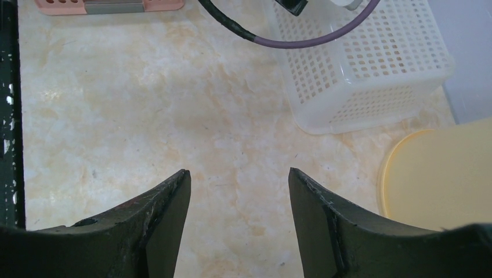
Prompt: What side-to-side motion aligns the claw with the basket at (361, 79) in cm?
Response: right by 15

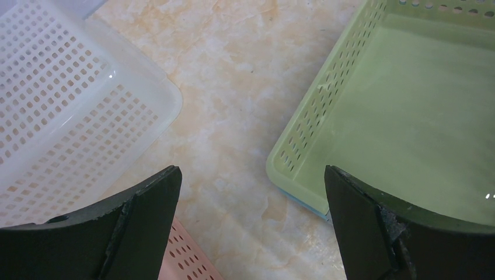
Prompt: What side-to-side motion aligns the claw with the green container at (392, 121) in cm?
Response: right by 18

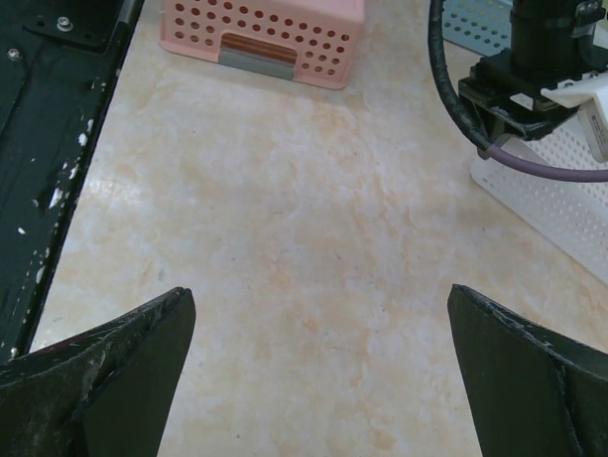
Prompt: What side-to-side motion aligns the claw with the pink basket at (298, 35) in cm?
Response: left by 3

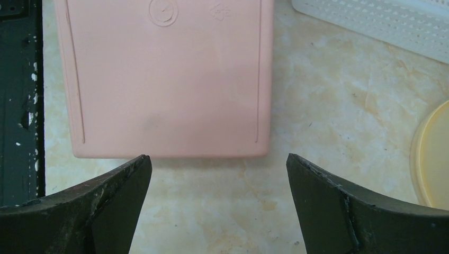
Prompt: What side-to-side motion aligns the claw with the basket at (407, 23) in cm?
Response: right by 23

